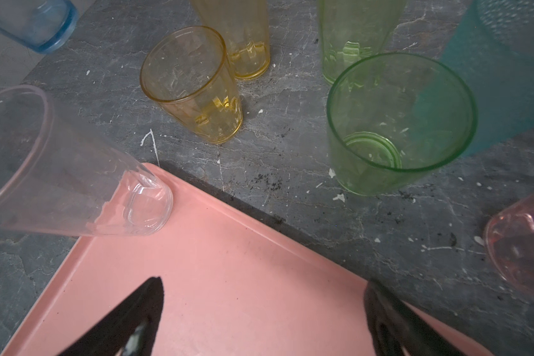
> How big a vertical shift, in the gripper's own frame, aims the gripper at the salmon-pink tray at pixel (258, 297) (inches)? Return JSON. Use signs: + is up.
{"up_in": -3.8}
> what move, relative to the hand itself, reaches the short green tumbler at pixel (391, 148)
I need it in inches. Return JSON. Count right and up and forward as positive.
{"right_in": 5.1, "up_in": 0.2, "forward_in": 5.2}
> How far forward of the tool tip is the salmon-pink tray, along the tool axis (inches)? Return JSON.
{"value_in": 2.3}
